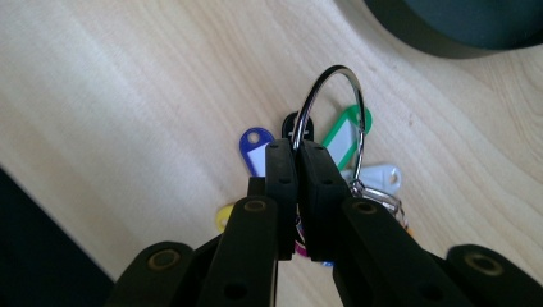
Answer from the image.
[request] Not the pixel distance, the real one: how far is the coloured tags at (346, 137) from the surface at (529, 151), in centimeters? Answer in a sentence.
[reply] The 3D distance between the coloured tags at (346, 137) and the surface at (529, 151) comes to 12.6 centimeters.
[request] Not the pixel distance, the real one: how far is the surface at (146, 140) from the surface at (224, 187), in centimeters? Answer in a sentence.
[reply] The 3D distance between the surface at (146, 140) and the surface at (224, 187) comes to 5.5 centimeters.
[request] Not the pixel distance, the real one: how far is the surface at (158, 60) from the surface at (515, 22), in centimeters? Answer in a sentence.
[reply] The 3D distance between the surface at (158, 60) and the surface at (515, 22) comes to 21.4 centimeters.
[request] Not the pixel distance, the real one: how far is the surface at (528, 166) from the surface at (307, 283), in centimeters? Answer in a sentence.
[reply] The 3D distance between the surface at (528, 166) and the surface at (307, 283) comes to 16.8 centimeters.
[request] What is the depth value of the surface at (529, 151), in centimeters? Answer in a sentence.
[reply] From the viewpoint of this photo, the surface at (529, 151) is 18.4 centimeters away.
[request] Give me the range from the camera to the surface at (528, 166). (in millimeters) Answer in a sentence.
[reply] From the lens, the surface at (528, 166) is about 186 millimeters away.
